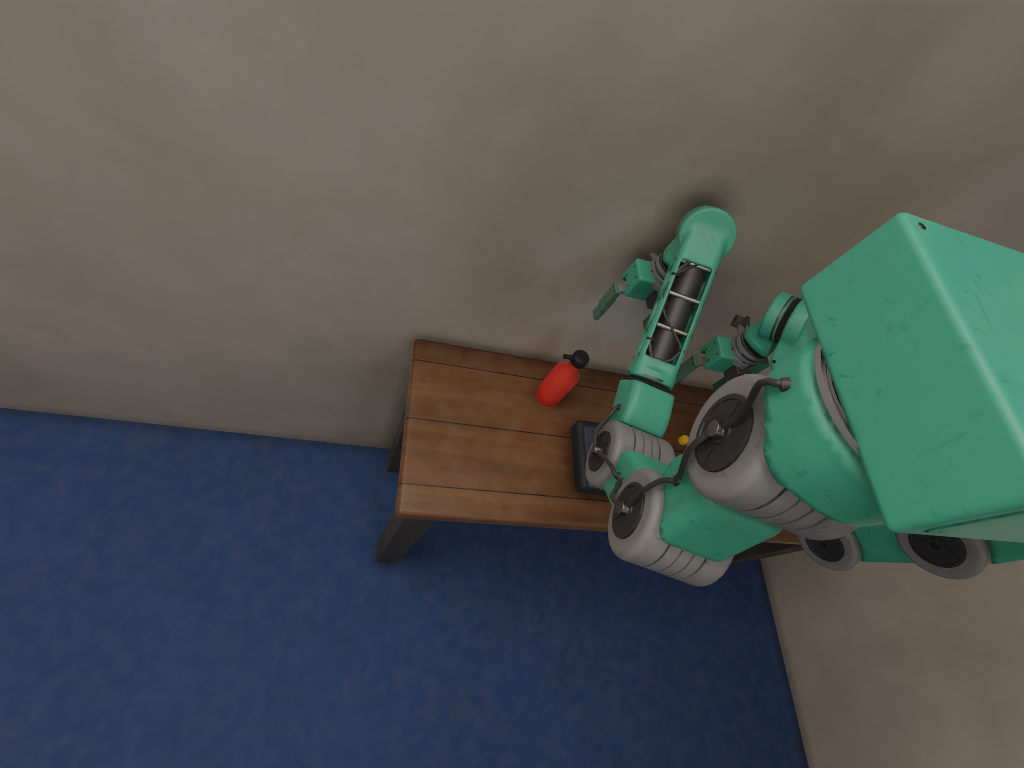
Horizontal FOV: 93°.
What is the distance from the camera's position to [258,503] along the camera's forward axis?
1522mm

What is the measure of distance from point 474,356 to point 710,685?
1505mm

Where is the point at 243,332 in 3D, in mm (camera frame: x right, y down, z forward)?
(-599, -115, 1085)

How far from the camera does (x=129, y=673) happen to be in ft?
4.102

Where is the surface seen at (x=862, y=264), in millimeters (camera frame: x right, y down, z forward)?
(228, -78, 316)

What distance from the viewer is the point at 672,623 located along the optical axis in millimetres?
1783

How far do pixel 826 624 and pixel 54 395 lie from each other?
2549mm

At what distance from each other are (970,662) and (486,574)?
1378mm

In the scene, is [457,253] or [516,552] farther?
[516,552]

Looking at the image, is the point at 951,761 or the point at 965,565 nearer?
the point at 965,565

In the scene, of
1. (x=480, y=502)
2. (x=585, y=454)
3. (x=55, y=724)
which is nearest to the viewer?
(x=480, y=502)

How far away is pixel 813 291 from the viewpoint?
13.74 inches

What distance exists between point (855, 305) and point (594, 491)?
0.777 metres

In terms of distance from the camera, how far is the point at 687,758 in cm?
159.1

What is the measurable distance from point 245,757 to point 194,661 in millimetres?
278

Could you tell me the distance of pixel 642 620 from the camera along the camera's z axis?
1.752 m

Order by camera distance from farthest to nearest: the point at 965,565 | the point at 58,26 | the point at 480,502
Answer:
the point at 480,502 > the point at 965,565 > the point at 58,26

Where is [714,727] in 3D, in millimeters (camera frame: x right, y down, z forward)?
(693, 1176, 1664)

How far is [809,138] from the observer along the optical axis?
26.57 inches

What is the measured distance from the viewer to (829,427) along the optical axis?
316 mm

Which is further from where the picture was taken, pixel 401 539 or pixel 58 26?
pixel 401 539

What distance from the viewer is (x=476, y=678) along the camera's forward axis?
1499 millimetres

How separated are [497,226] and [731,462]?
570 mm
